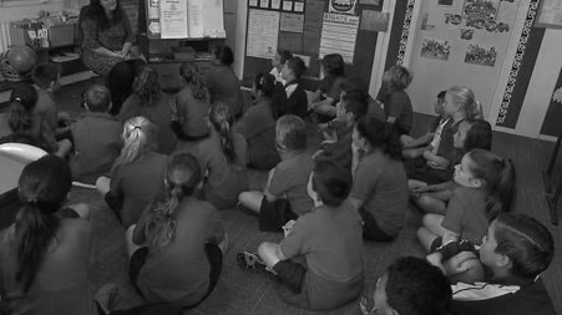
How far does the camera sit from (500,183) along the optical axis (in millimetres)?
2216

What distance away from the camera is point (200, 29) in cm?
506

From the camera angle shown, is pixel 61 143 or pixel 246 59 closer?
pixel 61 143

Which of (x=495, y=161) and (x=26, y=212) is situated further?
(x=495, y=161)

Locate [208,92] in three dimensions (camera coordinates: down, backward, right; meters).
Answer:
(-0.54, -3.69, -0.60)

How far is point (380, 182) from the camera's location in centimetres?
250

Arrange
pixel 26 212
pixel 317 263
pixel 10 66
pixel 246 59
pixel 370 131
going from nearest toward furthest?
1. pixel 26 212
2. pixel 317 263
3. pixel 370 131
4. pixel 10 66
5. pixel 246 59

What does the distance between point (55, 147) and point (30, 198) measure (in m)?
1.63

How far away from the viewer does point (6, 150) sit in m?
2.01

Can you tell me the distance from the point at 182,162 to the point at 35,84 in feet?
6.59

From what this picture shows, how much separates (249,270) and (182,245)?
2.08ft

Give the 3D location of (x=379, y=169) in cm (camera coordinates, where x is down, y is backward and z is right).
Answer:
(6, -247, 52)

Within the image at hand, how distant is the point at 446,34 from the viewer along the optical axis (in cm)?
481

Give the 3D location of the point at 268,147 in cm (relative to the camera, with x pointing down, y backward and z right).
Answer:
(-8, -339, -10)

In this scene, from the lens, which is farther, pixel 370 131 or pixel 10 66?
pixel 10 66

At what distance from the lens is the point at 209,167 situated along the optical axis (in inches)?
105

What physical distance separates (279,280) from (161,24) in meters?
3.56

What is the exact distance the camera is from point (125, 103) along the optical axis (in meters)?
3.24

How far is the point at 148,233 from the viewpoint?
1897 millimetres

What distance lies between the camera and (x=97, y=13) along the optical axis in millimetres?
4026

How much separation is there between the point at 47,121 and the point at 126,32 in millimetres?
1732

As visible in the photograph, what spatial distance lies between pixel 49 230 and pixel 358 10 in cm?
431

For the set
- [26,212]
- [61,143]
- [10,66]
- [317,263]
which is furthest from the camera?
[10,66]
